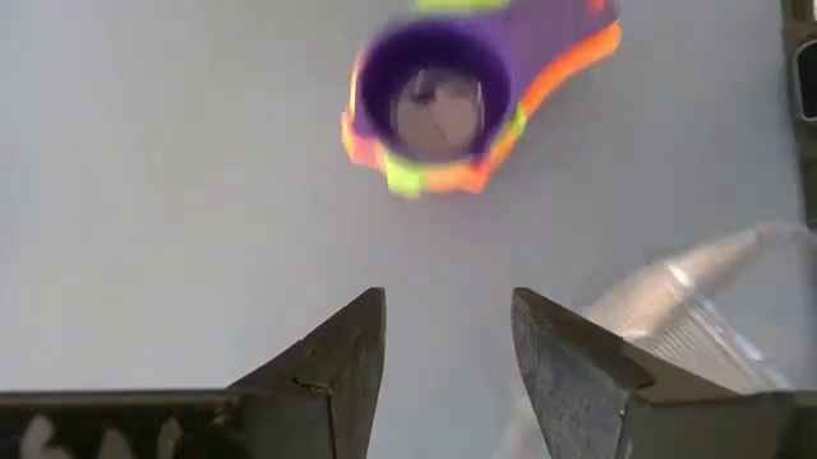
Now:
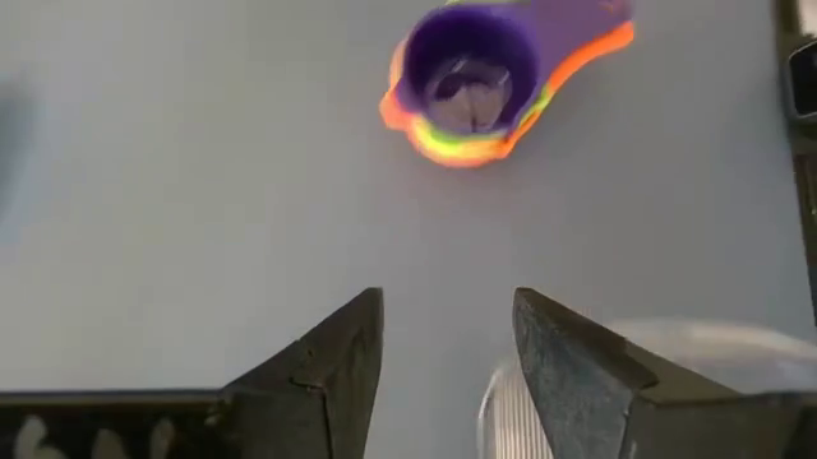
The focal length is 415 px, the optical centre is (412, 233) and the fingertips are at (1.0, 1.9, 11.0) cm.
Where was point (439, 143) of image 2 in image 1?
[406, 168]
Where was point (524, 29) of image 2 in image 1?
[493, 42]
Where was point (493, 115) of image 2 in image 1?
[467, 134]
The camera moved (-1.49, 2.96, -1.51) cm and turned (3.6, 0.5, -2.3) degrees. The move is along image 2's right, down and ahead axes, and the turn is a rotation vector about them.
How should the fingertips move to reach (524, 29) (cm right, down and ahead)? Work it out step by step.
Same point in image 1: (493, 42)
Lens distortion: small
Corrected for the turn = (493, 42) rotated by (-3.6, -0.5, 2.3) degrees = (494, 76)
Parallax in y = 76 - 29 = 47 px
Pixels from centre = 76 - 233 = -157 px
Depth = (focal length · move down - pixels from centre · move ahead) / parallax = (415 · 2.96 - (-157) · (-1.51)) / 47 = (1228.4 - 237.07) / 47 = 991.33 / 47 = 21.1 cm
Right of the camera = (x - centre x) · depth / focal length = (524 - 412) · 21.1 / 415 = 5.7 cm
Down from the camera = (y - centre y) · depth / focal length = (29 - 233) · 21.1 / 415 = -10.4 cm
Offset = (right, down, depth) - fingertips = (5.7, -10.4, 21.1) - (1.0, 1.9, 11.0) = (4.7, -12.3, 10.1) cm
Would the fingertips close on that exact spot? no
